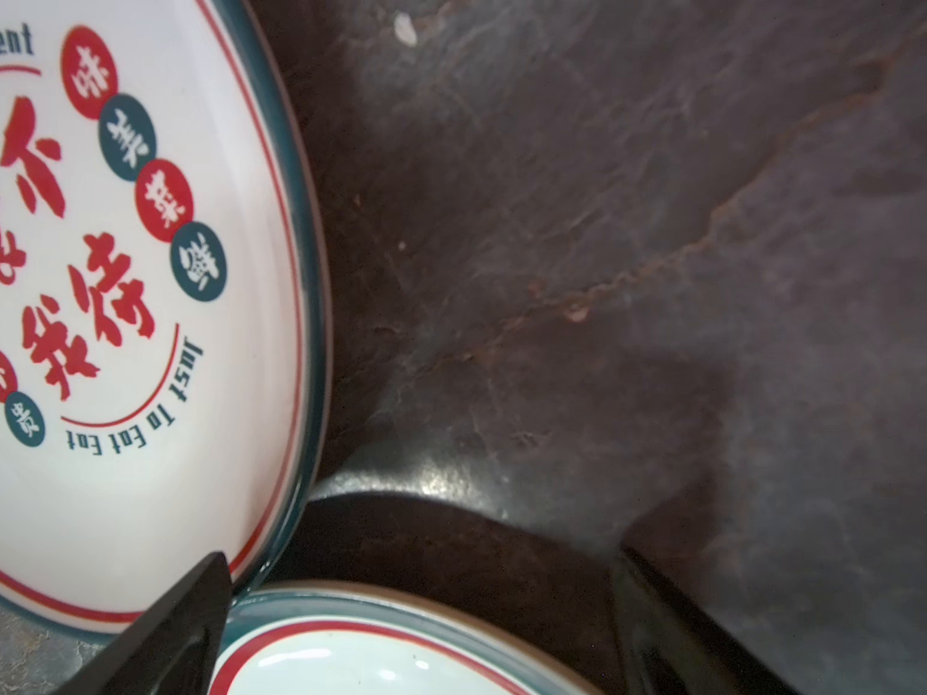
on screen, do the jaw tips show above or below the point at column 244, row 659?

above

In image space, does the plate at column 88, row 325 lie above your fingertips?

yes

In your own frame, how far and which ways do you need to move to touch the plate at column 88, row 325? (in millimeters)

94 left; 43 up; 42 forward

